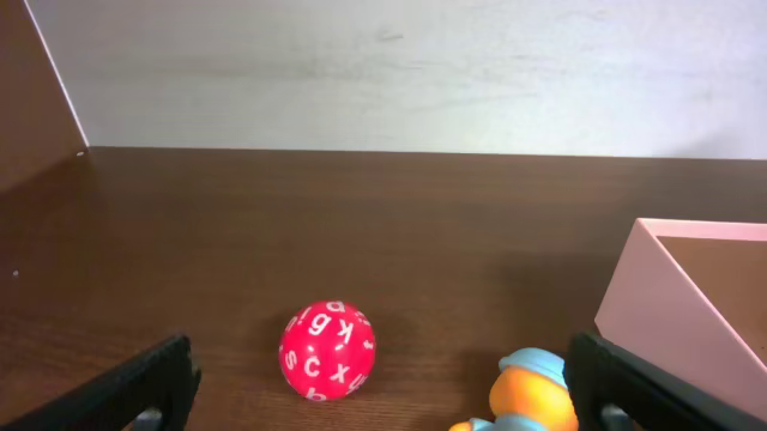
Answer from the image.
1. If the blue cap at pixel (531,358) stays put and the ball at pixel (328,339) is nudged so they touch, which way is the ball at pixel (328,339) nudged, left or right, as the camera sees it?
right
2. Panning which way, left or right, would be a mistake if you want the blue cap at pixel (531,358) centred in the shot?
left
